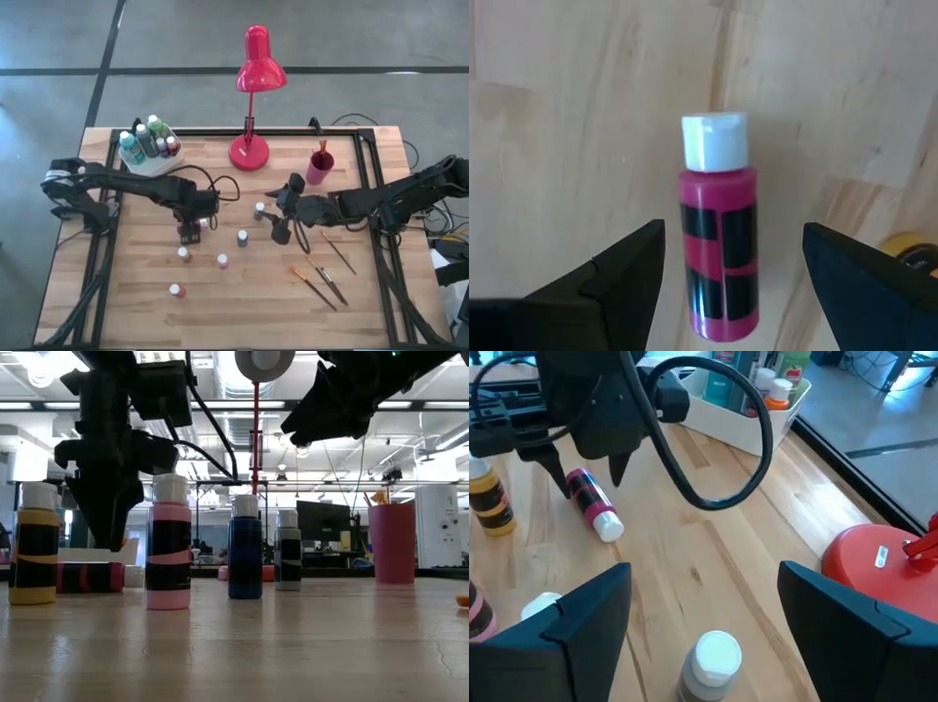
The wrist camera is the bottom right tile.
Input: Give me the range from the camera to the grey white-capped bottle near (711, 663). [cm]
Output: 17.7cm
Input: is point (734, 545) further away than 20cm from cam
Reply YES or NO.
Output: YES
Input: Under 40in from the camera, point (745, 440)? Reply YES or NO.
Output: YES
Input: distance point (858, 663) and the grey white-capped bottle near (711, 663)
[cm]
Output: 12.0cm
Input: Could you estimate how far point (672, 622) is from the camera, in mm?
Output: 293mm
